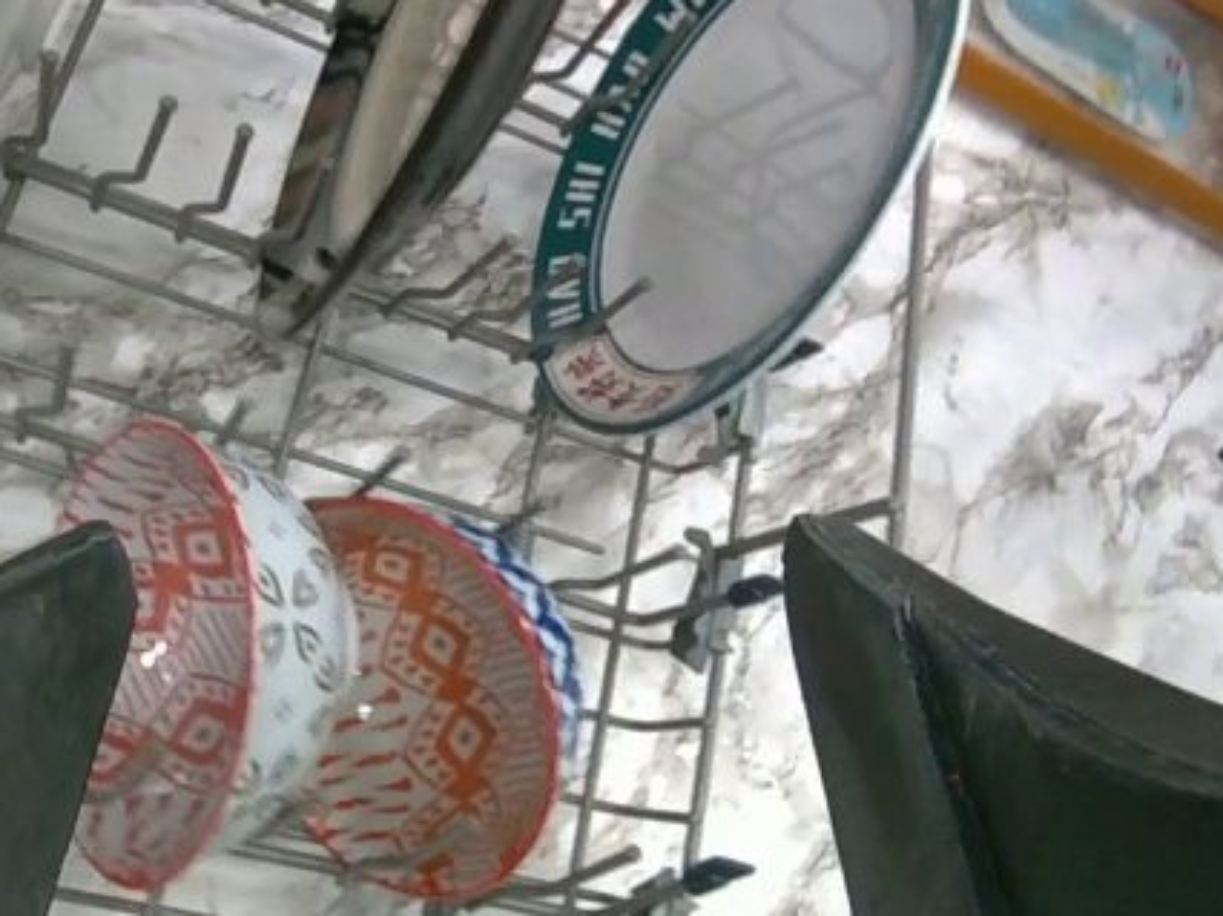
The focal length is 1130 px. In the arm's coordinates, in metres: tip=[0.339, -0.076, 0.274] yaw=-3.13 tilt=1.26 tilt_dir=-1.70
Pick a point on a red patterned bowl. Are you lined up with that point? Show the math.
Red patterned bowl: at (432, 791)
Where the gripper would land if lowered vertically: (264, 656)
Error right in the image ≈ 0.064 m
Error up in the image ≈ -0.027 m
Image right, in the arm's axes = (cos(yaw), sin(yaw)) = (cos(-3.13), sin(-3.13)) = (-1.000, -0.012)
Image up, in the arm's axes = (-sin(yaw), cos(yaw)) = (0.012, -1.000)
Move = error right · image right + error up · image up = 0.064 · (-1.000, -0.012) + (-0.027) · (0.012, -1.000) = (-0.064, 0.026) m
Goal = tip + move = (0.339, -0.076) + (-0.064, 0.026) = (0.275, -0.050) m
Distance to move = √((-0.064)² + 0.026²) = 0.069 m
Lined up (within 0.02 m)? 0.069 ≥ 0.02, so no
